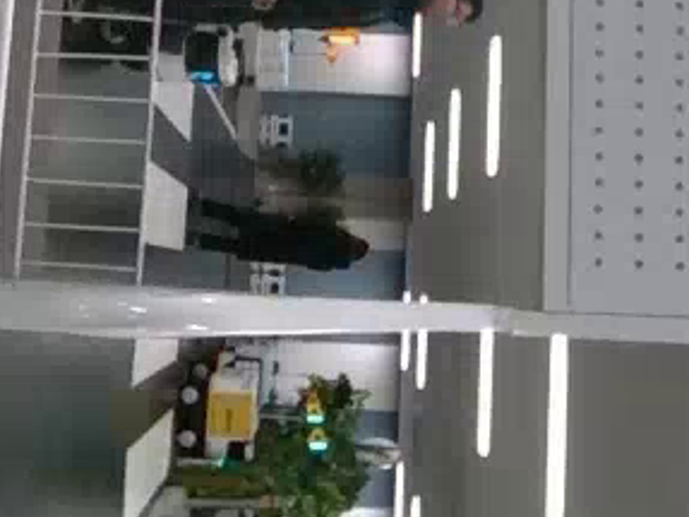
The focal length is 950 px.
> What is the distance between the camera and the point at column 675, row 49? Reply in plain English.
The camera is 592mm from the point at column 675, row 49.
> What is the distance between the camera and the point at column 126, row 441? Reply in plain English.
The camera is 6210mm from the point at column 126, row 441.
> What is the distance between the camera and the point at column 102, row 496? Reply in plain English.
The camera is 5691mm from the point at column 102, row 496.
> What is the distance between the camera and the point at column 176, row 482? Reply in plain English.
The camera is 8086mm from the point at column 176, row 482.
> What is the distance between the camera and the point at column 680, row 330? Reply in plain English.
The camera is 584mm from the point at column 680, row 330.
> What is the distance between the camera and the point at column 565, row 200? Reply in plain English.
The camera is 583mm from the point at column 565, row 200.
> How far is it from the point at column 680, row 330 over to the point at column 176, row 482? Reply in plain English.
About 7888mm, straight-line.
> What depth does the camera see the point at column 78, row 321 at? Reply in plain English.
That's 318mm.
